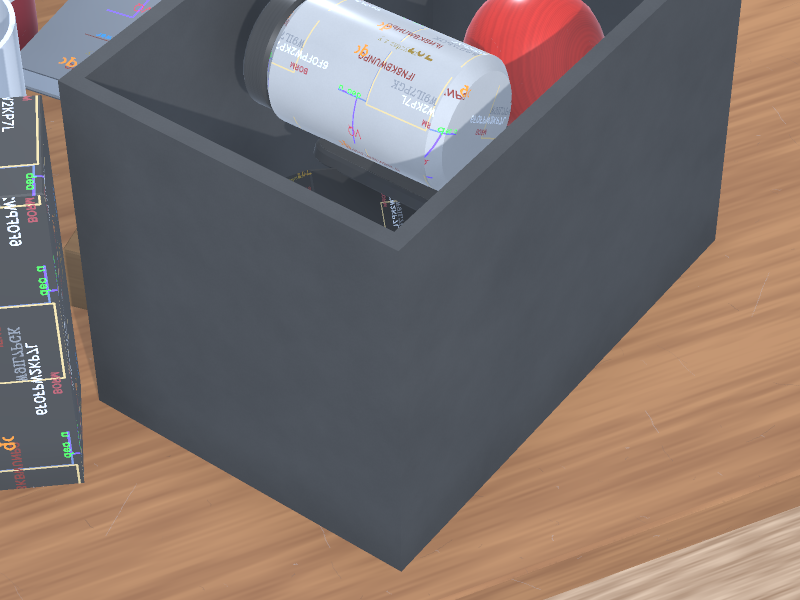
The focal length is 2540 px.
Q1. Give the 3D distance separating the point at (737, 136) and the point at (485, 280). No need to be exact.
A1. 1 foot

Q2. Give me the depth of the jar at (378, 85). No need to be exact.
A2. 4 feet

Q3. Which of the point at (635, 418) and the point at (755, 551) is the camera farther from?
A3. the point at (755, 551)

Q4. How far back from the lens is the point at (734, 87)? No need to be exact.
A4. 5 feet

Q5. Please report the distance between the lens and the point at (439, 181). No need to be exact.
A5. 4 feet

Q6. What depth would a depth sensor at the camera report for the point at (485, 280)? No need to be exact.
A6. 4 feet

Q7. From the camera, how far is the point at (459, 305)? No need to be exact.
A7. 4 feet

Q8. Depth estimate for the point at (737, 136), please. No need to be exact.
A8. 5 feet

